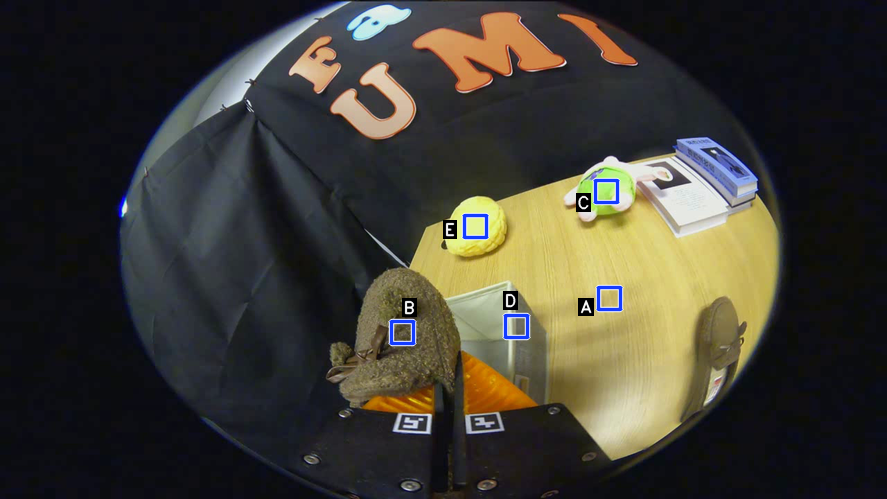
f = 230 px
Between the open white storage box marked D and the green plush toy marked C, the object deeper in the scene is the green plush toy.
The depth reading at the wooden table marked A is 11.8 inches.
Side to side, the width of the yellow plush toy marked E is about 5.6 inches.
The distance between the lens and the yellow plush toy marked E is 19.7 inches.
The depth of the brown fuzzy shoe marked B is 4.9 inches.
